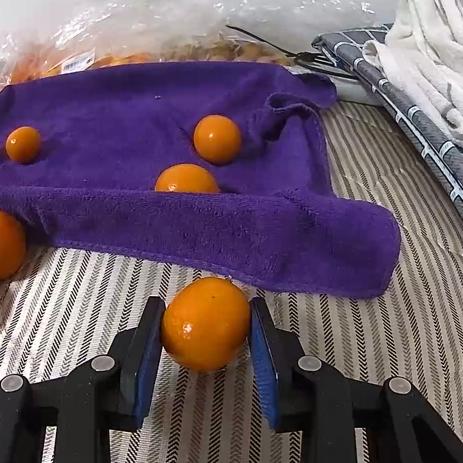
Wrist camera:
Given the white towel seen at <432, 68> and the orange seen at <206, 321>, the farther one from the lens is the white towel.
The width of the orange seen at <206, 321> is 1.2 inches.
